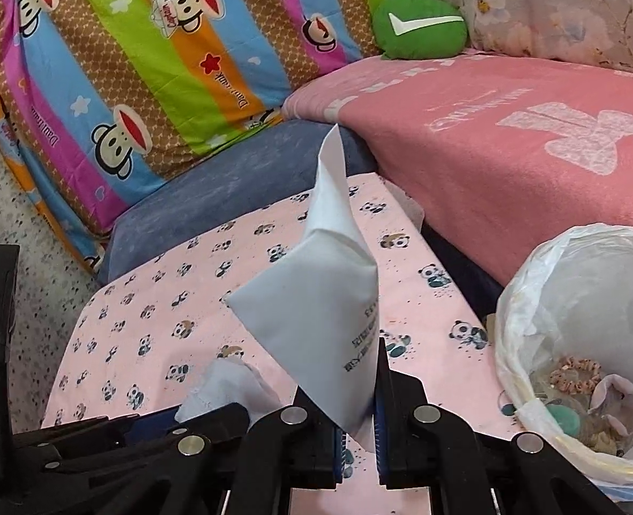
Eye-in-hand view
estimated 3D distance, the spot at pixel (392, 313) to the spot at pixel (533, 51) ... 1076 millimeters
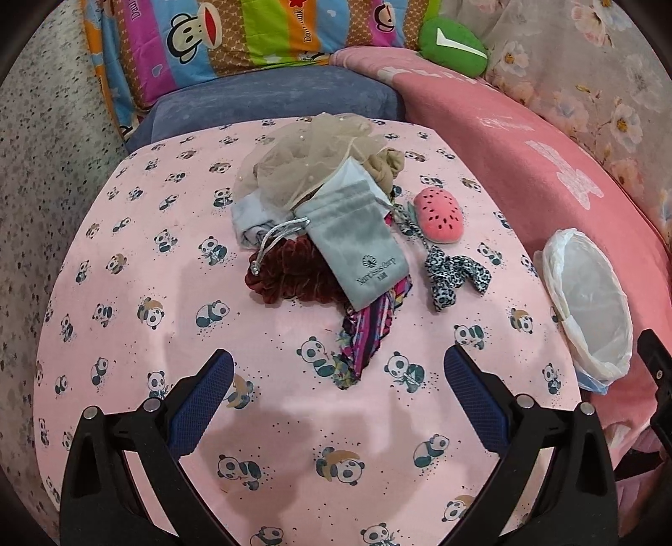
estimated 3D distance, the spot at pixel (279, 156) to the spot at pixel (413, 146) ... 281 millimeters
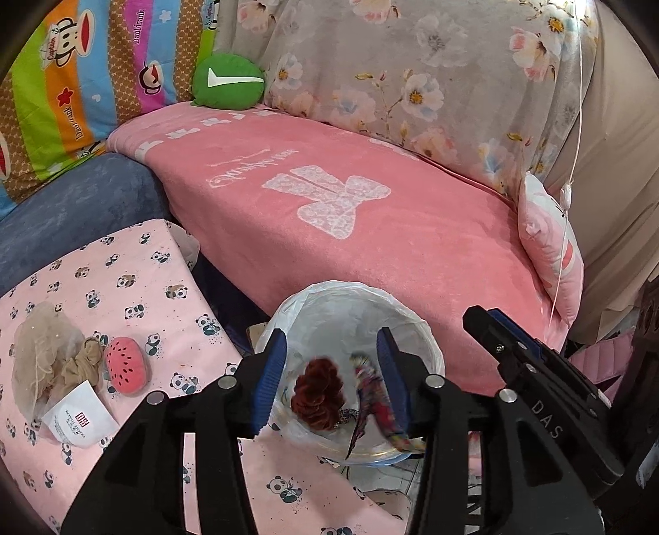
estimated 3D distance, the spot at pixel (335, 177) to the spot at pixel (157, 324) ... 488 millimeters
